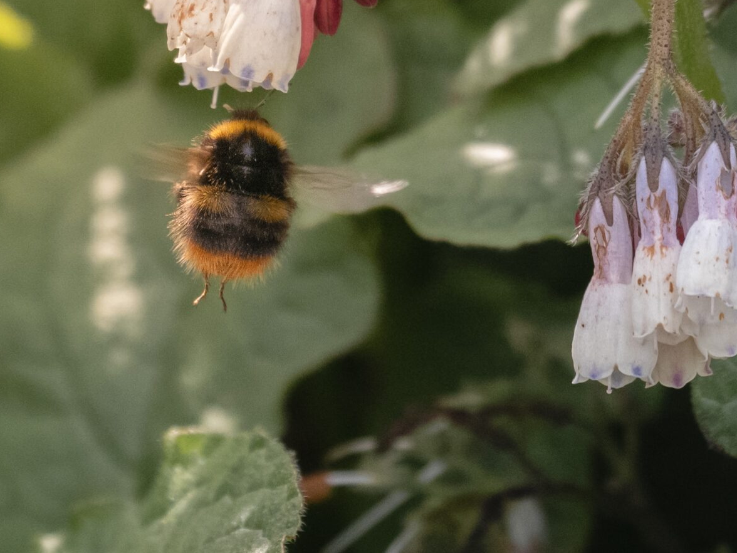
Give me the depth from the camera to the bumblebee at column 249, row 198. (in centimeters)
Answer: around 27.0 cm
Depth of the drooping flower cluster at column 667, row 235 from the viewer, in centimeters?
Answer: around 20.8 cm
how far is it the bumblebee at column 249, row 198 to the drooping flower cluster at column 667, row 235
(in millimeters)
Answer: around 74 mm
